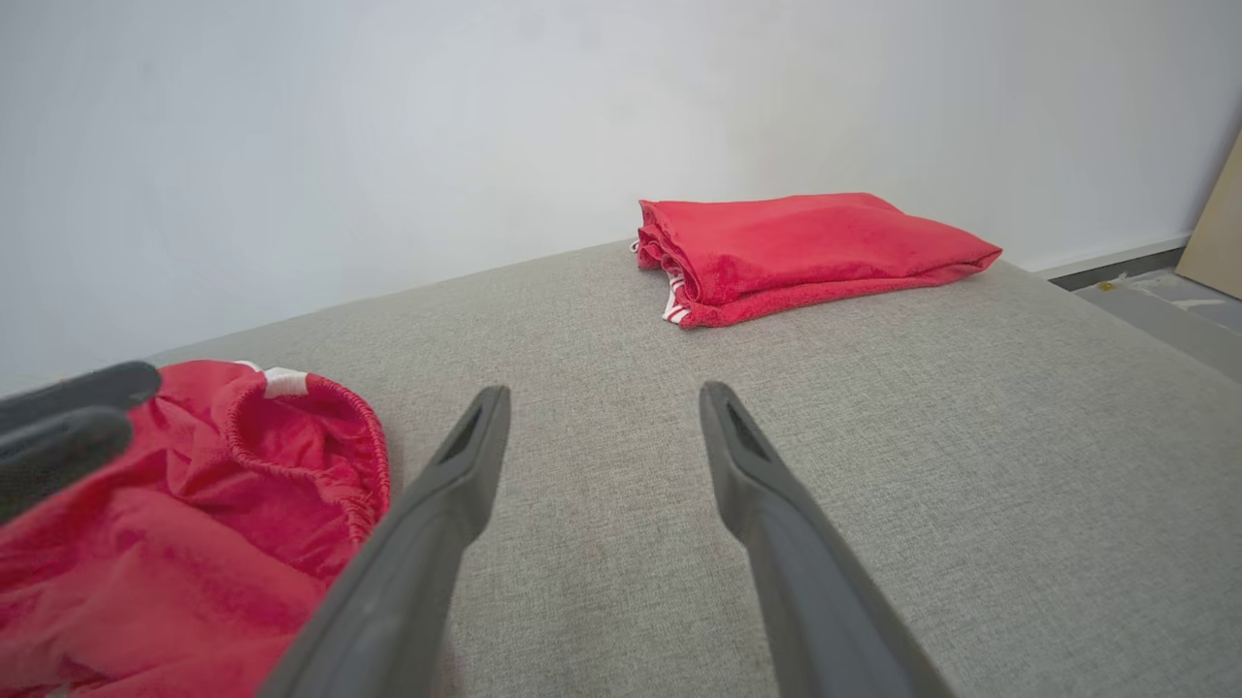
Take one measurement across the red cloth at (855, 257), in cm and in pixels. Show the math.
Physical span ≈ 24.4 cm
Edges: (638, 265), (1001, 252)
Span in the image = sqrt((1001 - 638)^2 + (265 - 252)^2) = 363 px
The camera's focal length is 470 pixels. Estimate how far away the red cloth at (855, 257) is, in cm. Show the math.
Distance from the camera = focal length * physical span / span in the image = 470 * 24.4 / 363 = 31.6 cm
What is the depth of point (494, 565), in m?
0.188
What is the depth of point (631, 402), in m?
0.248
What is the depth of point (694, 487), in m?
0.203
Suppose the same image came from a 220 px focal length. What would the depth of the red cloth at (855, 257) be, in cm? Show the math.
Distance from the camera = focal length * physical span / span in the image = 220 * 24.4 / 363 = 14.8 cm
